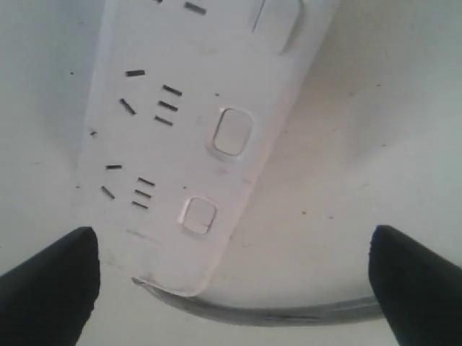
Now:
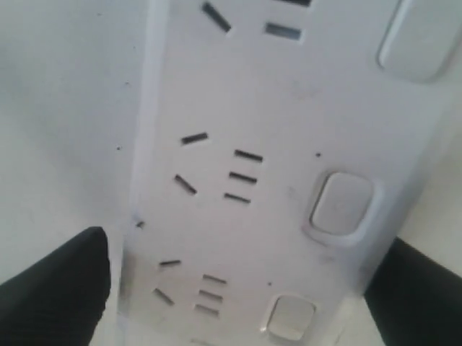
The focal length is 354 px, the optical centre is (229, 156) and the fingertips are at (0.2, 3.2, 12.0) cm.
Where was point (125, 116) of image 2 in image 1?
[78, 48]
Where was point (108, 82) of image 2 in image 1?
[66, 19]
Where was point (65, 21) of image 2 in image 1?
out of view
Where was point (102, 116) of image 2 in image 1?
[59, 45]
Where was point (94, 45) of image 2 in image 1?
out of view
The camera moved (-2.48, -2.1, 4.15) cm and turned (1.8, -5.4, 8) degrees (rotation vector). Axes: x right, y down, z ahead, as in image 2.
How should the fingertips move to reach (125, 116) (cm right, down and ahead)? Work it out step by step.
Match in image 1: (78, 48)
Lens distortion: small
Without the rotation = (78, 48) rotated by (-1.8, 5.4, -8) degrees = (105, 82)
Disparity in y = 82 - 116 = -34 px
Pixels from centre = 82 - 156 = -74 px
Depth = (focal length * move down - pixels from centre * move ahead) / disparity = (354 * (-2.1) - (-74) * 4.15) / (-34) = (-743.4 - (-307.1)) / (-34) = -436.3 / (-34) = 12.8 cm
Right of the camera = (x - centre x) * depth / focal length = (125 - 229) * 12.8 / 354 = -3.8 cm
Down from the camera = (y - centre y) * depth / focal length = (116 - 156) * 12.8 / 354 = -1.4 cm
Offset = (right, down, depth) - fingertips = (-3.8, -1.4, 12.8) - (0.2, 3.2, 12.0) = (-4.0, -4.6, 0.8) cm
Between the fingers? no
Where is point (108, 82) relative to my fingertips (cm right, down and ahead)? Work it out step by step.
Match in image 1: (66, 19)
Lens distortion: small
Without the rotation = (66, 19) rotated by (-1.8, 5.4, -8) degrees = (91, 57)
Disparity in y = 57 - 82 = -25 px
Pixels from centre = 57 - 156 = -99 px
Depth = (focal length * move down - pixels from centre * move ahead) / disparity = (354 * (-2.1) - (-99) * 4.15) / (-25) = (-743.4 - (-410.85)) / (-25) = -332.55 / (-25) = 13.3 cm
Right of the camera = (x - centre x) * depth / focal length = (108 - 229) * 13.3 / 354 = -4.5 cm
Down from the camera = (y - centre y) * depth / focal length = (82 - 156) * 13.3 / 354 = -2.8 cm
Offset = (right, down, depth) - fingertips = (-4.5, -2.8, 13.3) - (0.2, 3.2, 12.0) = (-4.7, -6.0, 1.3) cm
Between the fingers? no
